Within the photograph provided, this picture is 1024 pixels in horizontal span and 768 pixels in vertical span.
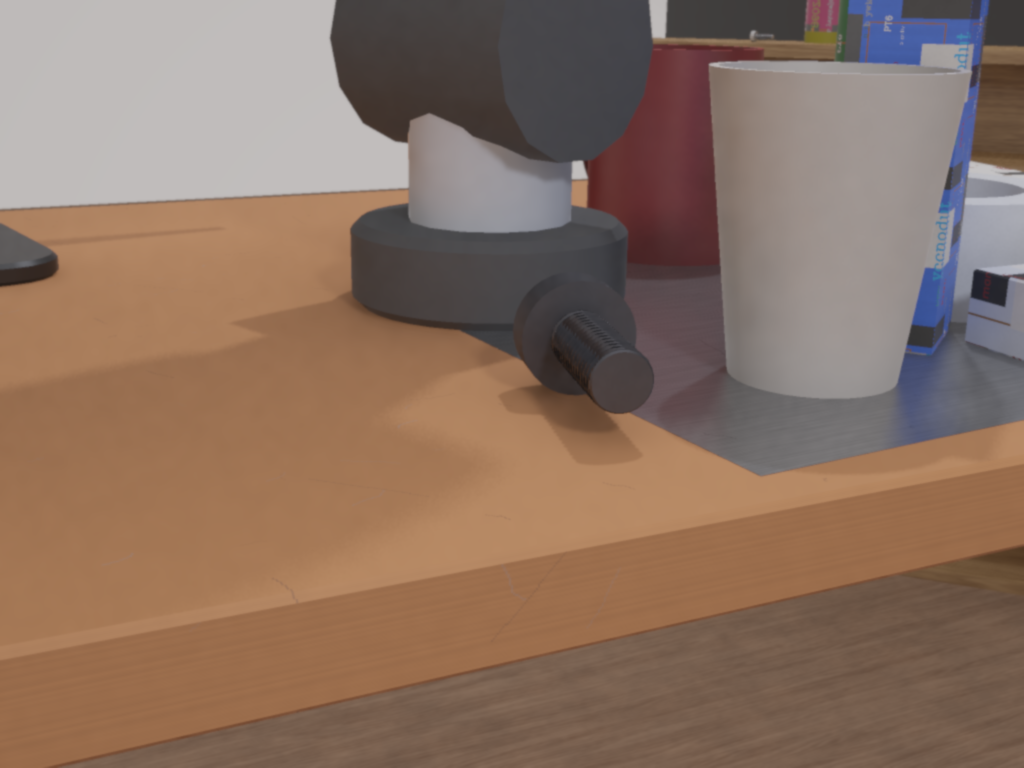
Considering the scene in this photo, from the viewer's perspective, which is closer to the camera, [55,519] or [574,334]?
[55,519]

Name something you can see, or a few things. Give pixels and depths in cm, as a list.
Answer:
- cup [827, 215]: 39.0 cm

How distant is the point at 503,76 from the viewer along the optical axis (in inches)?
17.92

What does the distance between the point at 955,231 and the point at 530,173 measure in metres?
0.163

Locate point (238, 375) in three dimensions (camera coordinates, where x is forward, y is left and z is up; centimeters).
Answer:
(43.0, 9.3, 0.3)

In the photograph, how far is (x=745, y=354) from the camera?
16.68 inches

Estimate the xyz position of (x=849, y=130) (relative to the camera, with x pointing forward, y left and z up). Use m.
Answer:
(0.379, -0.101, 0.076)

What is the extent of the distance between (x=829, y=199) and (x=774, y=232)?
20mm

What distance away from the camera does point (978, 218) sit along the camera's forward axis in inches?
19.84

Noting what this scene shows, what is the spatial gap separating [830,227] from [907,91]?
4.6 cm

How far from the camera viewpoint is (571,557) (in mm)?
302

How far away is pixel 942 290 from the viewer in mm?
466

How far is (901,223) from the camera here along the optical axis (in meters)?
0.394

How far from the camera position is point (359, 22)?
50.1 cm

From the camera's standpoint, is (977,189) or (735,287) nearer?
(735,287)

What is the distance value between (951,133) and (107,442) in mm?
272

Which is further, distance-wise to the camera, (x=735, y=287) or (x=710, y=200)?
(x=710, y=200)

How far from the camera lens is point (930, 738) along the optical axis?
4.441 feet
